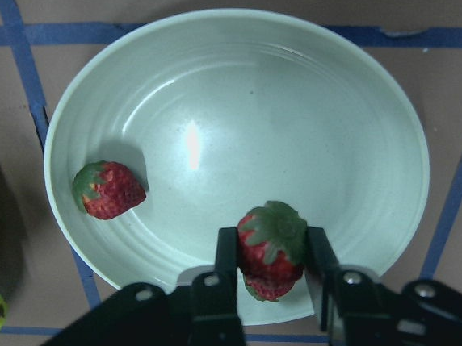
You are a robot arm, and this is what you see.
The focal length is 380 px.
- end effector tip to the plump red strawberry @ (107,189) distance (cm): 9.1
